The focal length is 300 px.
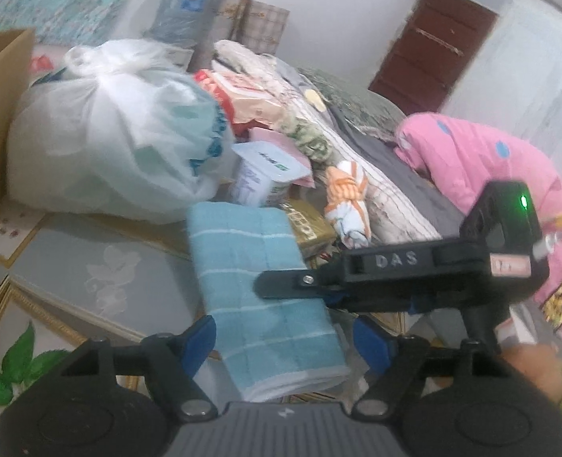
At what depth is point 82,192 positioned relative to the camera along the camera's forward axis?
7.16 inches

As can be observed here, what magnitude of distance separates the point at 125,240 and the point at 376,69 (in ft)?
9.887

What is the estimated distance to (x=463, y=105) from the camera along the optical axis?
6.857 ft

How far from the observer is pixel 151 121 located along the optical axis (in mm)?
184

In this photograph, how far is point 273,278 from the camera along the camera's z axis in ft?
0.572

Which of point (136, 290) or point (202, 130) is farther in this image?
point (202, 130)

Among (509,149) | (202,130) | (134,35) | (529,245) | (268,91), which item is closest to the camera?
(529,245)

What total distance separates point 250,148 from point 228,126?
0.118 ft

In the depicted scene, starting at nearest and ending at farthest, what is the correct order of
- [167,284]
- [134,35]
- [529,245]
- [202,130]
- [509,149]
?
[529,245] < [167,284] < [202,130] < [509,149] < [134,35]

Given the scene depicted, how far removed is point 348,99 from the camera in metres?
0.680

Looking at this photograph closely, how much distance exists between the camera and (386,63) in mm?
2474

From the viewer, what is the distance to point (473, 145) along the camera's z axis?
633 mm

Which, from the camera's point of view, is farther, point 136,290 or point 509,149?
point 509,149

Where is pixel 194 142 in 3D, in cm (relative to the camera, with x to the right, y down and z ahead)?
(-6.6, -6.6, 21.6)

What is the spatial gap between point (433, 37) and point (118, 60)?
292.0cm

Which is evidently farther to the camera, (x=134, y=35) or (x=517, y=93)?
(x=517, y=93)

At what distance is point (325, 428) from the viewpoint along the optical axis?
0.174 feet

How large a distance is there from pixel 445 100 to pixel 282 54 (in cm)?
144.7

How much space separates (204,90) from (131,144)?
10.4 cm

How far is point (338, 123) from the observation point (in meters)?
0.539

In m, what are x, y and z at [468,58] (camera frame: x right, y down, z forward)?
(1.608, -1.523, 1.925)

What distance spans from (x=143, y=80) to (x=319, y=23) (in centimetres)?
223.3

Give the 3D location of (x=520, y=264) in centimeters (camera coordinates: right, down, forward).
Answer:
(14.6, 1.8, 13.8)
